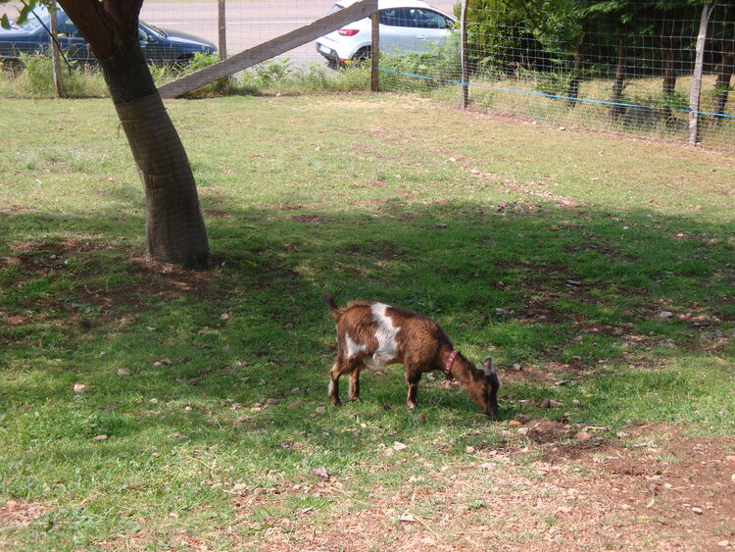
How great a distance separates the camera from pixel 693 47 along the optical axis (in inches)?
656

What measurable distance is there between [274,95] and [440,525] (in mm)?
16203

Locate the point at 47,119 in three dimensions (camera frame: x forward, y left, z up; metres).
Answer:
(15.28, 6.51, 3.19)

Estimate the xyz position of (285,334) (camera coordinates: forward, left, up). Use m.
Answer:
(7.22, 0.79, -0.56)

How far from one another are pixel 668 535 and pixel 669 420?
1608 mm

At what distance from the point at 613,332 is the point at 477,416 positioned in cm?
228

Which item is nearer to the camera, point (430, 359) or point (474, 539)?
point (474, 539)

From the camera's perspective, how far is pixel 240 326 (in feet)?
24.1

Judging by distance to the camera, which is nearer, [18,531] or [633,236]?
[18,531]

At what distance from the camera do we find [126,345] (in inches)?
268

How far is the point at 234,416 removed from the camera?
5668 mm

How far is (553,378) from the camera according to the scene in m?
6.47

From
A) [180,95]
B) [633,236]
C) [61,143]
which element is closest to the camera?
[633,236]

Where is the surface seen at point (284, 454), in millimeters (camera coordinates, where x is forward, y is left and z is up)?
(5086, 560, -1207)

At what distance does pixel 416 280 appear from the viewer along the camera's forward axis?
8391 mm

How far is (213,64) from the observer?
18.1 m

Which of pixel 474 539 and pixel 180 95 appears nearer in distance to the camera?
pixel 474 539

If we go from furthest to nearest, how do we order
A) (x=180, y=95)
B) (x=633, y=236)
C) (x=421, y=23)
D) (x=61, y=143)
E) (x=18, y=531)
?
(x=421, y=23), (x=180, y=95), (x=61, y=143), (x=633, y=236), (x=18, y=531)

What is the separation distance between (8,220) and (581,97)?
12558 mm

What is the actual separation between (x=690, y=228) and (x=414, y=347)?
6124 mm

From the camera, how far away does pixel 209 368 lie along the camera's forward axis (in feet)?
21.3

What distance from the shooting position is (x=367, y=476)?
4.86 metres

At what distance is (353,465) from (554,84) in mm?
14139
